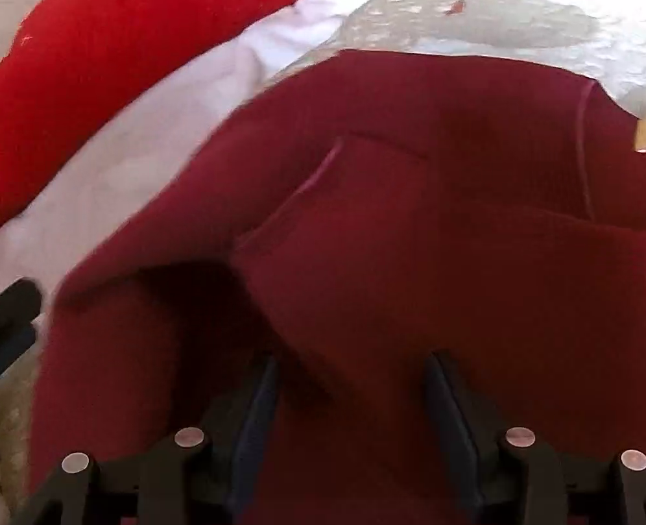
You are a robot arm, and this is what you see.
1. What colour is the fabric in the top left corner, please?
Bright red
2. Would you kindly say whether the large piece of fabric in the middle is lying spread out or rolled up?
Spread out, with some creases
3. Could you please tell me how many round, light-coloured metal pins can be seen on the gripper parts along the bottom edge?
Four
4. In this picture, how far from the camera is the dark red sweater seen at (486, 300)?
approximately 11.7 centimeters
